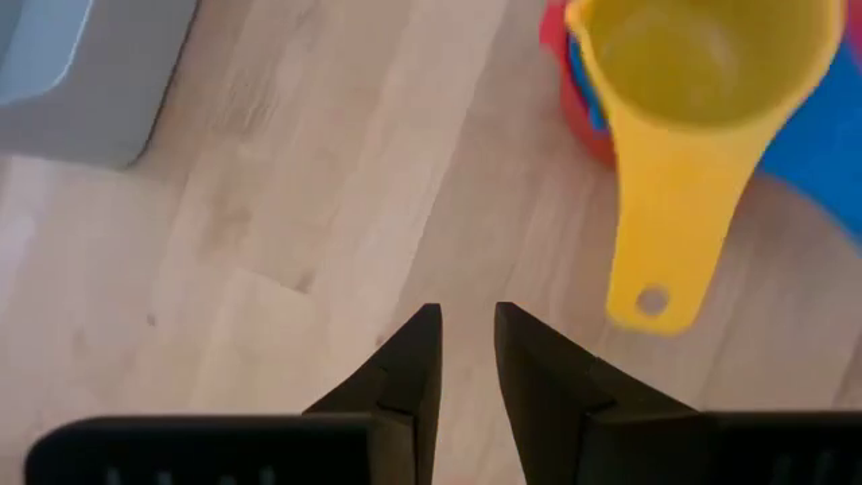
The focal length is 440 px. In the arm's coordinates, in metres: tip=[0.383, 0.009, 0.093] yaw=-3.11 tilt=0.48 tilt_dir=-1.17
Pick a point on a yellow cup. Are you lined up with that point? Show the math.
Yellow cup: at (707, 68)
Spot straight below the gripper: (496, 307)
Gap right in the image ≈ 0.084 m
Gap up in the image ≈ 0.092 m
Image right, in the arm's axes = (cos(yaw), sin(yaw)) = (cos(-3.11), sin(-3.11)) = (-1.000, -0.032)
Image up, in the arm's axes = (-sin(yaw), cos(yaw)) = (0.032, -1.000)
Move = gap right × image right + gap up × image up = 0.084 × (-1.000, -0.032) + 0.092 × (0.032, -1.000) = (-0.081, -0.095) m
Target = tip + move = (0.383, 0.009) + (-0.081, -0.095) = (0.302, -0.086) m
Length of the move = √((-0.081)² + (-0.095)²) = 0.125 m
Lined up (within 0.02 m)? 0.125 ≥ 0.02, so no
